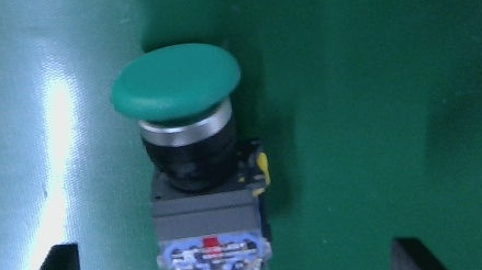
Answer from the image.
### What is the depth value of the green button, in centimetres? Tell me briefly.
I'd estimate 14.8 cm.

### What is the maximum extent of the green button, in centimetres? Tell me briefly.
3.9 cm.

